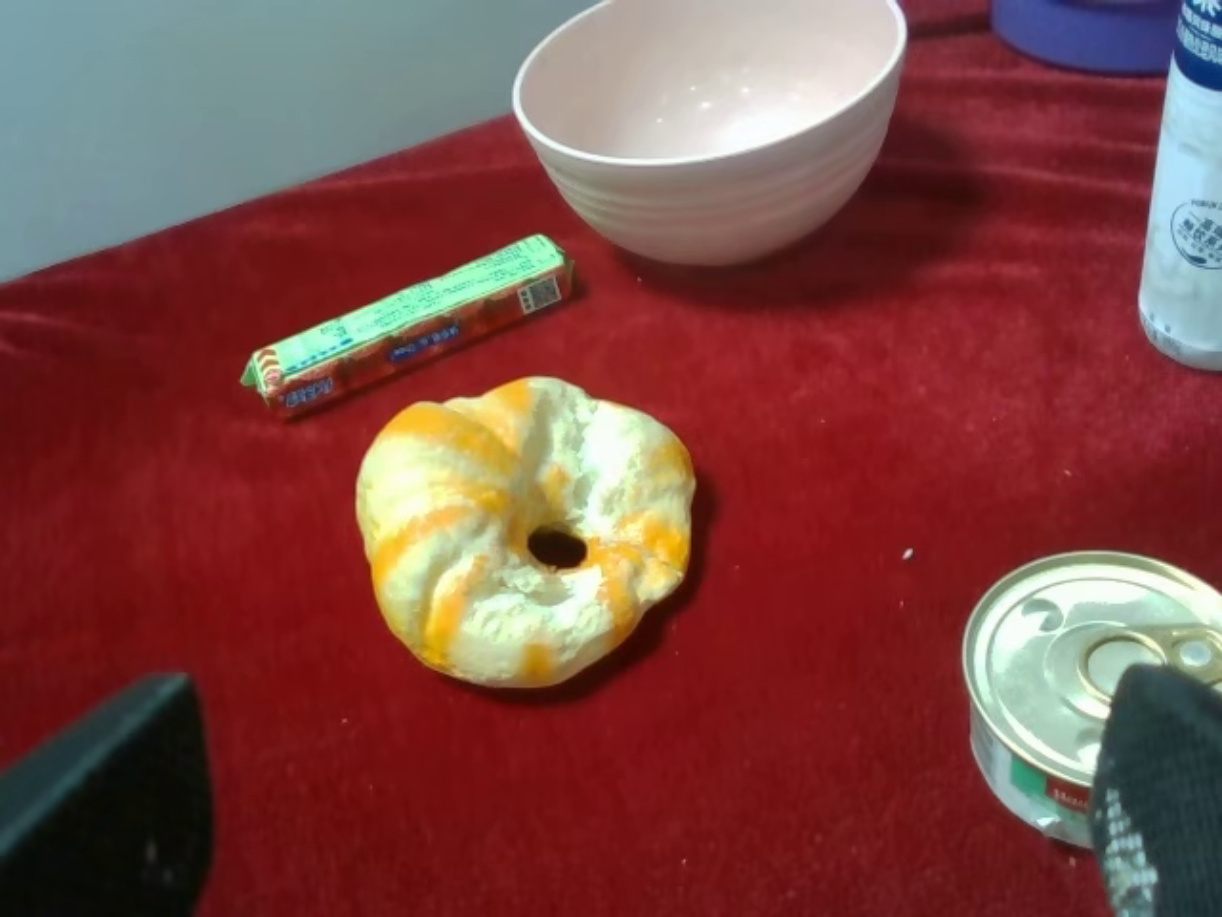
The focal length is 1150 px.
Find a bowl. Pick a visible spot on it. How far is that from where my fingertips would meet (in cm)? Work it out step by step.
Where the fingertips would meet: pixel (652, 748), depth ≈ 12.4 cm
Bowl: pixel (724, 190), depth ≈ 39.9 cm
Ahead = object depth - fingertip depth = 39.9 - 12.4 = 27.5 cm
Right of the fingertips ≈ 3.2 cm
Down from the fingertips ≈ -12.5 cm
Total distance = √(ahead² + right² + down²) = √(27.5² + 3.2² + (-12.5)²) = 30.4 cm
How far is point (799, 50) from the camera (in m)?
0.492
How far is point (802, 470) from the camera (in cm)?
37.8
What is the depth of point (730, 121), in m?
0.510
